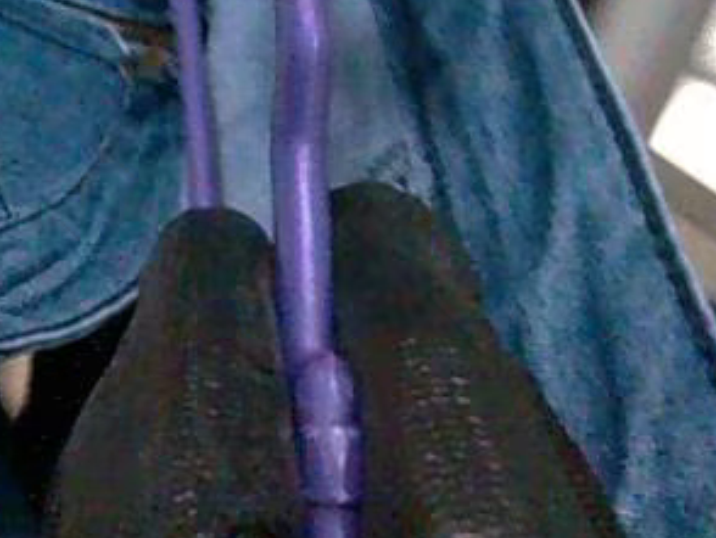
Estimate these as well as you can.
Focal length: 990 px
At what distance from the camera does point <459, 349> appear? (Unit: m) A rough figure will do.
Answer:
~0.07 m.
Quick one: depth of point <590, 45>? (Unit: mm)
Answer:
~129 mm.
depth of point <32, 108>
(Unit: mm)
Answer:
~174 mm.
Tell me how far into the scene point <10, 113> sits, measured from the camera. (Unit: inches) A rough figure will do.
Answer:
~7 in.
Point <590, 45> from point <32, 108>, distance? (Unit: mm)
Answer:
~100 mm.
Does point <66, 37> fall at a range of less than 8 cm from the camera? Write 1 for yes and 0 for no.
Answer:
0
